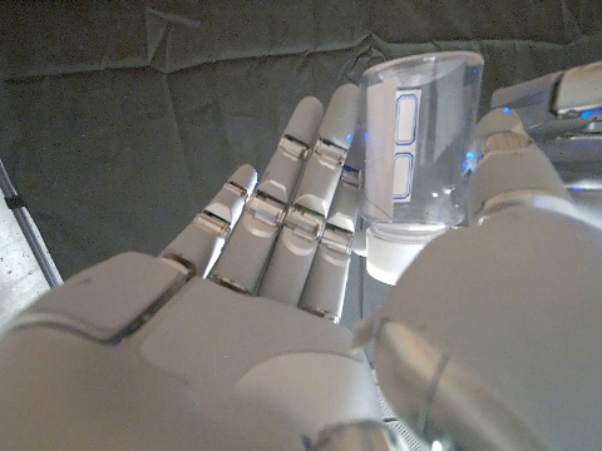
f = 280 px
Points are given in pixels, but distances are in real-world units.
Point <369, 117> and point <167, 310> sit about 98 mm from each other.
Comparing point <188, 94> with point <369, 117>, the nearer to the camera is point <369, 117>.
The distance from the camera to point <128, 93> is 543 mm.
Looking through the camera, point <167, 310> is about 68 mm away.
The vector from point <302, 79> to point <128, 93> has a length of 341 mm.
